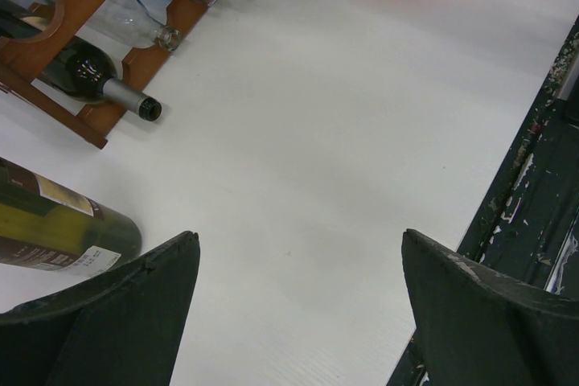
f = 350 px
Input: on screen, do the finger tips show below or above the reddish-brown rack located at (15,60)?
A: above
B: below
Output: B
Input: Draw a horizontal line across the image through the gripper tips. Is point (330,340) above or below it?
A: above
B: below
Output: B
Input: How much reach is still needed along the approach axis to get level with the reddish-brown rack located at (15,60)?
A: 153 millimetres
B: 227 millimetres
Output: B
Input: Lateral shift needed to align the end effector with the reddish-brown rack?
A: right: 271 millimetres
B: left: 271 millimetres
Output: B
